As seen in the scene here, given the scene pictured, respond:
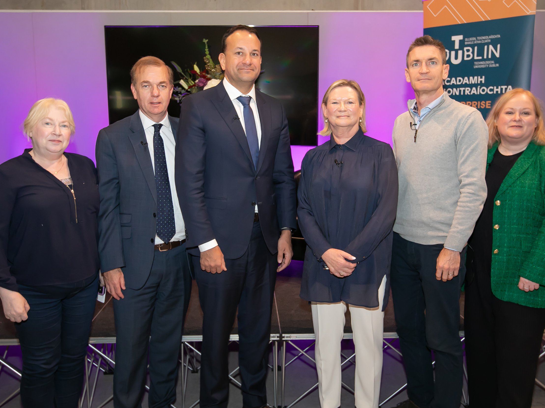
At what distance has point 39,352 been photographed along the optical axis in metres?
2.00

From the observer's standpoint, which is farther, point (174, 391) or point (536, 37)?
point (536, 37)

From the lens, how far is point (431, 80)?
221 cm

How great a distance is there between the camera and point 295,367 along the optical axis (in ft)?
11.0

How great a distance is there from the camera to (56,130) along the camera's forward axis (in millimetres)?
2002

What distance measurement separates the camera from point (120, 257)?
2132mm

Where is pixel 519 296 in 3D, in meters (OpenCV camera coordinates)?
(1.19, 0.45, 2.08)

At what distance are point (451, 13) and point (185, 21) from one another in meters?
3.20

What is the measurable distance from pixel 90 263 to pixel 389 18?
4814mm

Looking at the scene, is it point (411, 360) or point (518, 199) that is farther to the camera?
point (411, 360)

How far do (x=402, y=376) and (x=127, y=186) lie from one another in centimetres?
236

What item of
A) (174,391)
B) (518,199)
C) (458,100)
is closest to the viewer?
(518,199)

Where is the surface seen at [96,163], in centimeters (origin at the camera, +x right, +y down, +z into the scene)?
(-82, -19, 203)

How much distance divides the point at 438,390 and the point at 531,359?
478 mm

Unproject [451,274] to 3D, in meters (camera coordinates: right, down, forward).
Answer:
(0.89, 0.35, 2.15)

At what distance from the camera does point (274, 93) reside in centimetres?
554

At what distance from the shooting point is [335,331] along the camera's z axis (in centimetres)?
222

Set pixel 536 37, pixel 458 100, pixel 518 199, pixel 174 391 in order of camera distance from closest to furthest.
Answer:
1. pixel 518 199
2. pixel 174 391
3. pixel 458 100
4. pixel 536 37

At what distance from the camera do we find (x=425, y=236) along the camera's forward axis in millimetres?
2207

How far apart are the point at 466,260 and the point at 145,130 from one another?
1.84 metres

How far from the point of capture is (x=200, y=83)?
15.8 feet

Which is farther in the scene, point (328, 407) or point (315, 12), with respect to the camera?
point (315, 12)

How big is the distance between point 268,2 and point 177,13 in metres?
1.15
